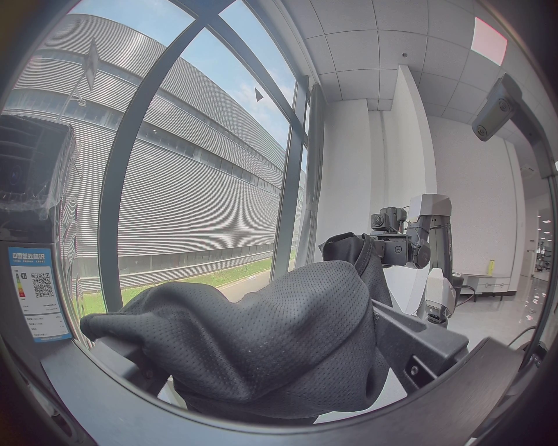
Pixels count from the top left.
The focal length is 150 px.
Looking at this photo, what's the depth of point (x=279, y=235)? 1547 mm
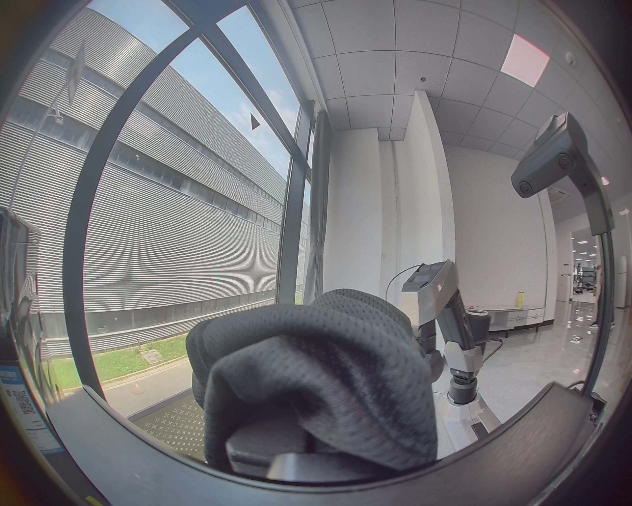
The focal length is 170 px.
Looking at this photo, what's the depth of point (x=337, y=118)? 2104 mm
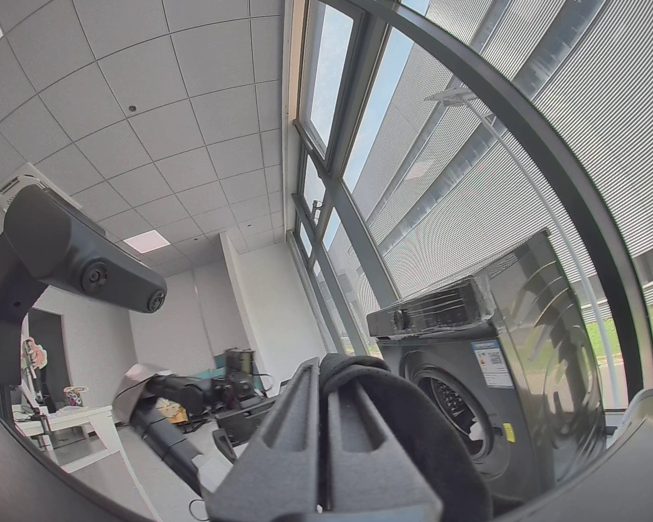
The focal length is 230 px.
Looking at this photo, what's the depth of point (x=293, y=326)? 4601 mm
